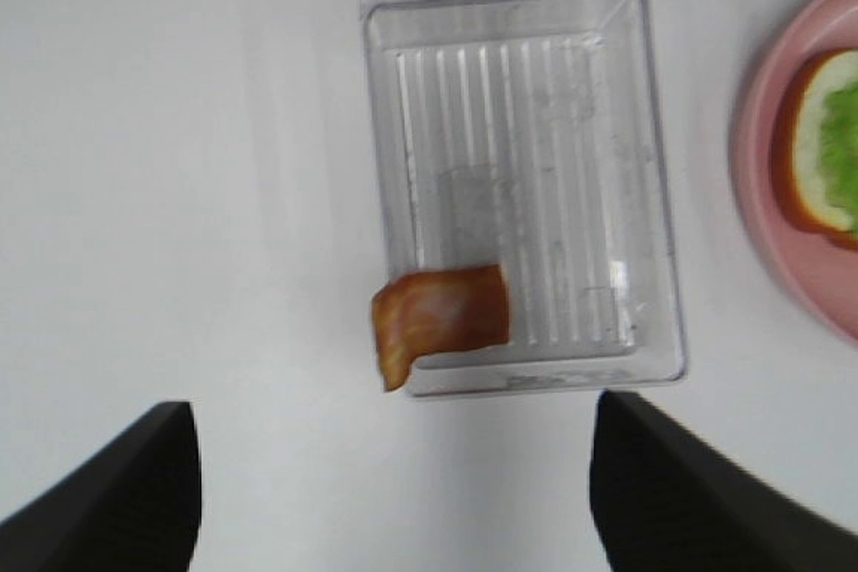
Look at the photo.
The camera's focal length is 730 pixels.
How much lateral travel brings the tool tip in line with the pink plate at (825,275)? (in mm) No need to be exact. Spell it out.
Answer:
Two hundred twenty-six millimetres to the right
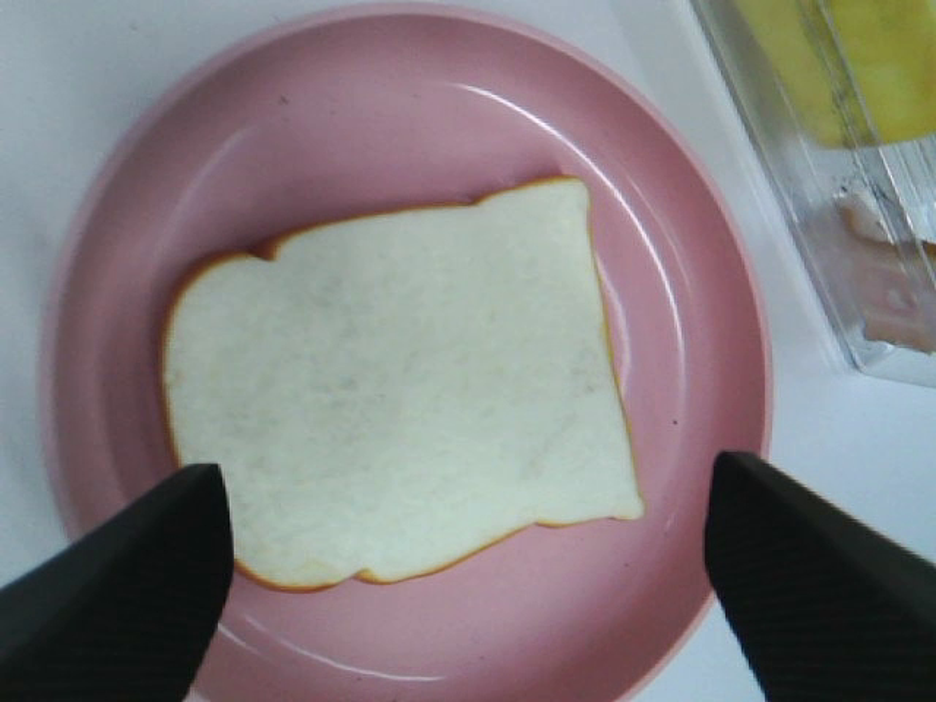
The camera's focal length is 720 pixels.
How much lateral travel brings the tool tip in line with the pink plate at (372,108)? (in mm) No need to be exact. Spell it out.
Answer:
Twenty-six millimetres to the left
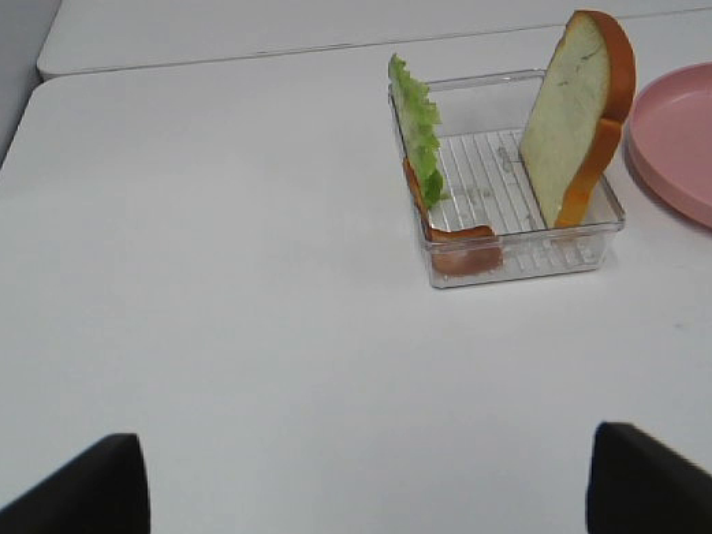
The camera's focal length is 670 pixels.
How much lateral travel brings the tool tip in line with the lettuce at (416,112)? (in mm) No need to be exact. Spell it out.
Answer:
Forty-three millimetres to the right
